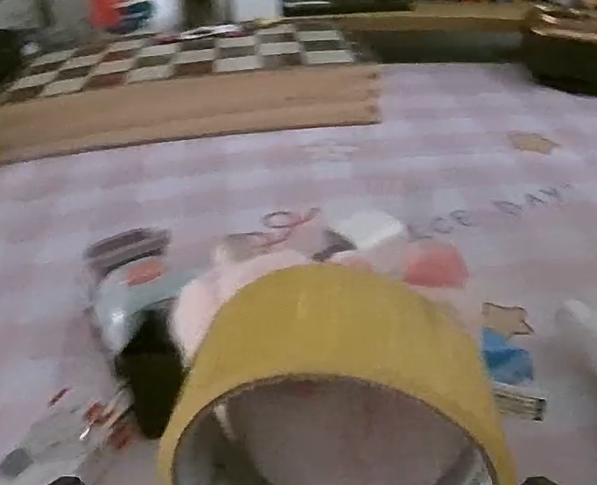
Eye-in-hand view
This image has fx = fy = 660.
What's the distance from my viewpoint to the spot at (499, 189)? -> about 37.5 cm
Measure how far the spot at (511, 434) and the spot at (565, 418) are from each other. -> about 2.5 cm
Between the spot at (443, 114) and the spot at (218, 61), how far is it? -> about 16.8 cm
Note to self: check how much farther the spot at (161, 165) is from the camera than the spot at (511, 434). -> about 20.0 cm
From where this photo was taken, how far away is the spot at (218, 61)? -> about 45.6 cm
